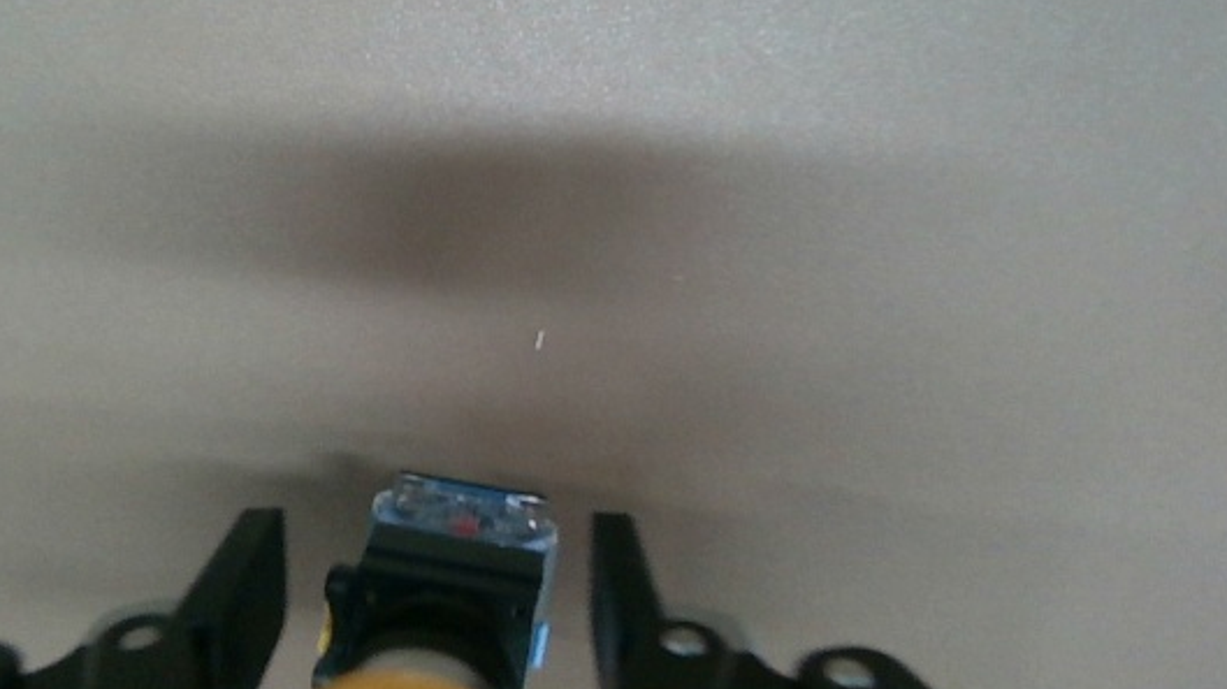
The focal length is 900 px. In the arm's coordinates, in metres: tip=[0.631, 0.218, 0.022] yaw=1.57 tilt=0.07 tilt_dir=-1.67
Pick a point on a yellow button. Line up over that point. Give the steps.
Yellow button: pixel (453, 592)
Going straight down, the gripper lands at: (443, 562)
Gap right in the picture ≈ 0.003 m
Gap up in the picture ≈ 0.001 m
Picture right, in the arm's axes = (cos(yaw), sin(yaw)) = (cos(1.57), sin(1.57)) = (0.001, 1.000)
Picture up, in the arm's axes = (-sin(yaw), cos(yaw)) = (-1.000, 0.001)
Move = gap right × picture right + gap up × picture up = 0.003 × (0.001, 1.000) + 0.001 × (-1.000, 0.001) = (-0.001, 0.003) m
Goal = tip + move = (0.631, 0.218) + (-0.001, 0.003) = (0.630, 0.221) m
Distance to move = √((-0.001)² + 0.003²) = 0.003 m
Lined up already (within 0.02 m)? 0.003 < 0.02, so yes
